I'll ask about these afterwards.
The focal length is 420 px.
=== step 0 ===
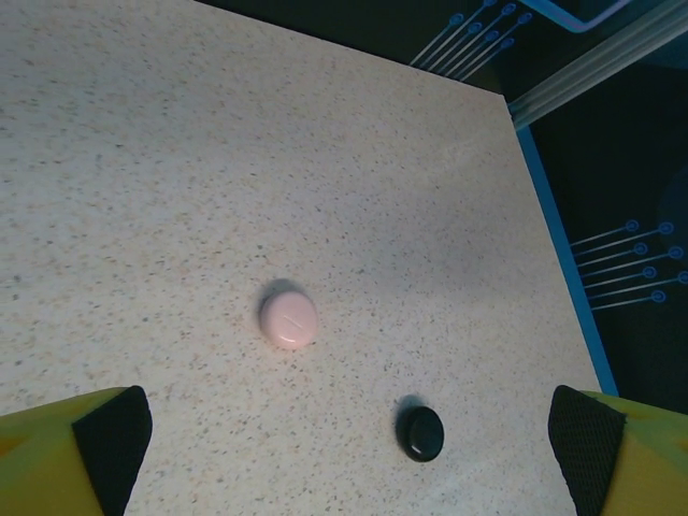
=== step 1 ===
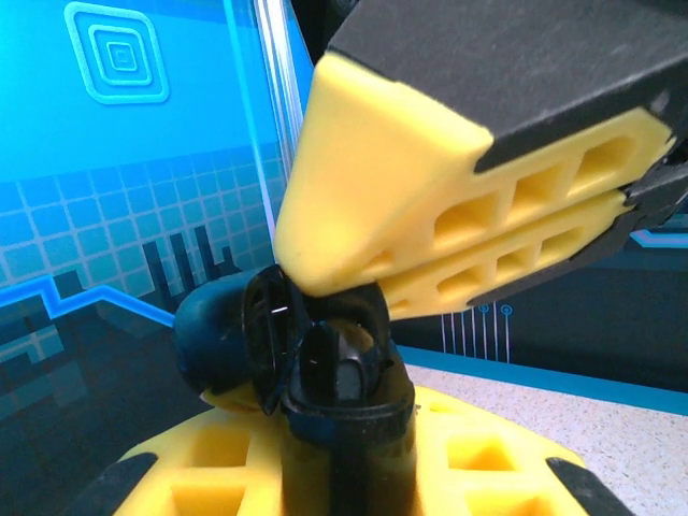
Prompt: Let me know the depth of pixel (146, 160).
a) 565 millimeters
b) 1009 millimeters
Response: a) 565 millimeters

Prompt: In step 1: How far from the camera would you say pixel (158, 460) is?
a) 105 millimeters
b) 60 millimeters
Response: b) 60 millimeters

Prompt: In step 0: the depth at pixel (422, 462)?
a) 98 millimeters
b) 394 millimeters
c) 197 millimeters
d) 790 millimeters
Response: b) 394 millimeters

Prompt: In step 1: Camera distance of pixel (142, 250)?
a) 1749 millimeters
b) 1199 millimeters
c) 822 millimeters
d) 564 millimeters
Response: d) 564 millimeters

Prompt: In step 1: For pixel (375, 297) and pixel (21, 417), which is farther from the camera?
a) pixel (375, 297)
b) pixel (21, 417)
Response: b) pixel (21, 417)

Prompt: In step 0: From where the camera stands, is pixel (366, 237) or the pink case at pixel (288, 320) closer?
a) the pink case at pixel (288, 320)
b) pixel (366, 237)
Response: a) the pink case at pixel (288, 320)

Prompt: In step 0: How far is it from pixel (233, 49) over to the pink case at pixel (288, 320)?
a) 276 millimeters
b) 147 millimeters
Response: a) 276 millimeters

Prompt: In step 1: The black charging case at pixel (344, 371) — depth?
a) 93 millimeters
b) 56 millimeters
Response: b) 56 millimeters

